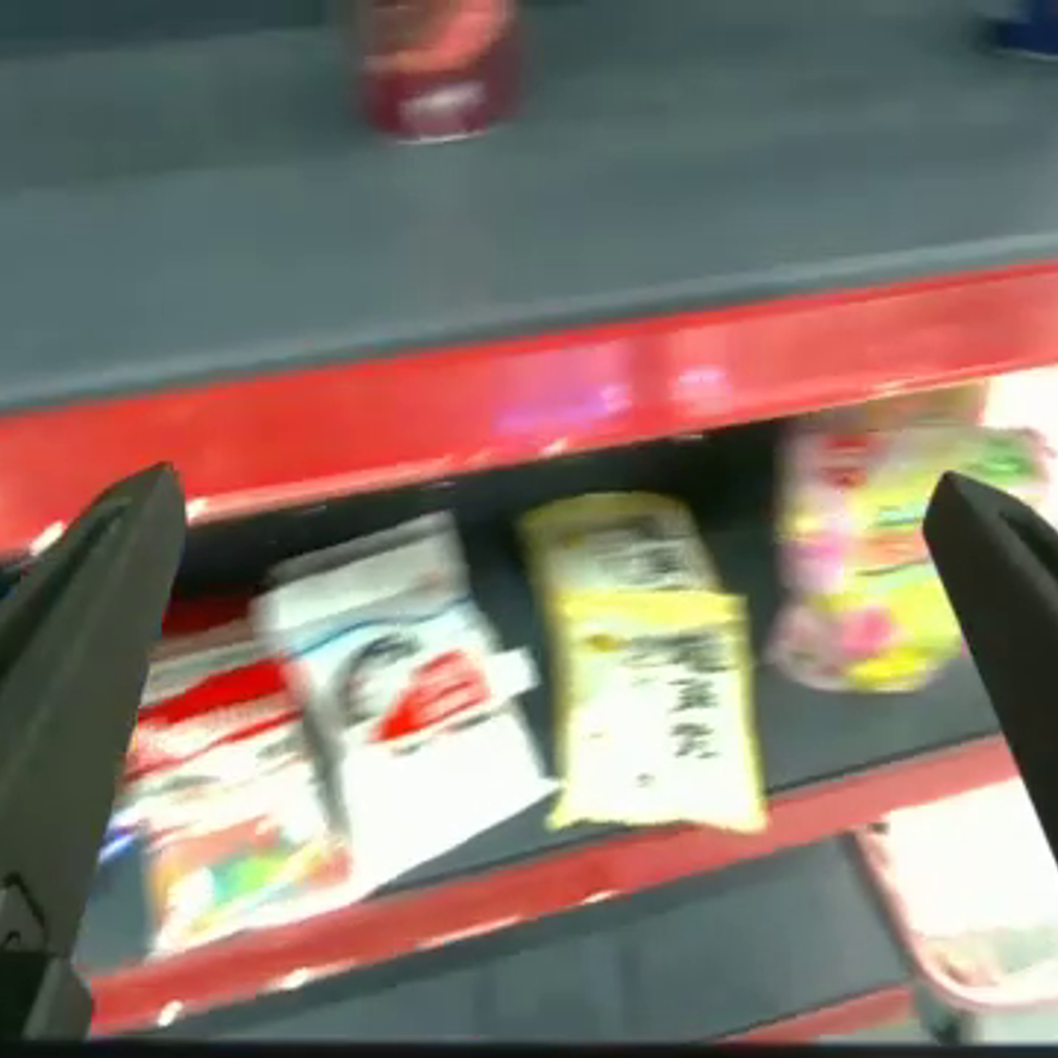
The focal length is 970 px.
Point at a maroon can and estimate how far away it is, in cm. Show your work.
Position in the image: (427, 69)
Opposite edges: (365, 70), (515, 70)
Apparent span = 515 - 365 = 150 px
True span ≈ 6.3 cm
Depth = focal length · true span / apparent span = 970 · 6.3 / 150 = 40.7 cm
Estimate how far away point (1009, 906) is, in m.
0.99
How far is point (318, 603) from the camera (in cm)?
67.6
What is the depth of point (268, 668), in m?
0.66
